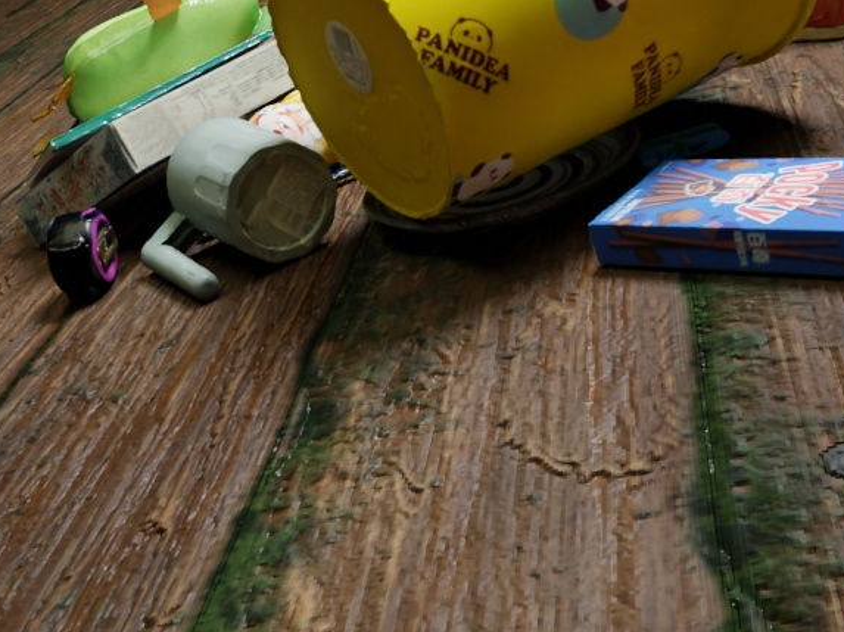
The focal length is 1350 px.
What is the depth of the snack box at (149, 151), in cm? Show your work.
Edge pixels: (20, 216), (281, 55)
True size: about 23.8 cm
Size in pixels = sqrt((281 - 20)^2 + (216 - 55)^2) = 307 px
Distance = focal length * true size / size in pixels = 1350 * 23.8 / 307 = 104.7 cm
